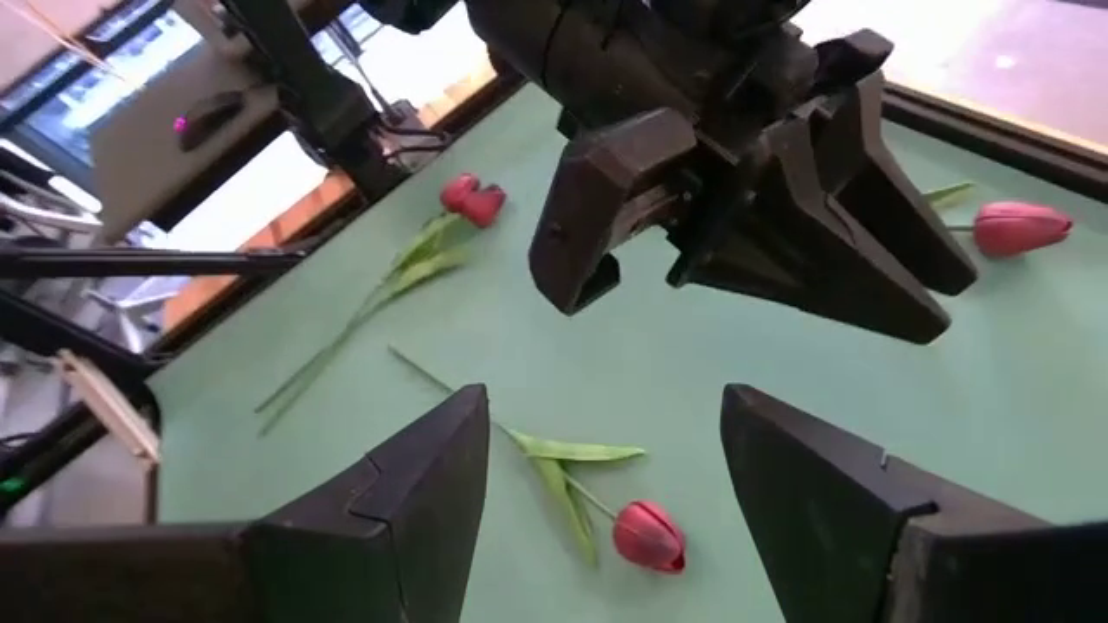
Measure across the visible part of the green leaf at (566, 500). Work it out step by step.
Actual span ≈ 7.1 cm
Endpoints: (544, 459), (596, 555)
Span in the image = √((596 − 544)² + (555 − 459)²) = 109 px
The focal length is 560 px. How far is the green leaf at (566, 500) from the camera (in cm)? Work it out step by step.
Distance = focal length × actual span ÷ span in the image = 560 × 7.1 ÷ 109 = 36.5 cm
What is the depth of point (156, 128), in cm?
103.6
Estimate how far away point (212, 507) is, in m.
0.512
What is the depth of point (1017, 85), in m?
1.448
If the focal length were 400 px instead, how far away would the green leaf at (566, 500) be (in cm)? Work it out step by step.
Distance = focal length × actual span ÷ span in the image = 400 × 7.1 ÷ 109 = 26.1 cm
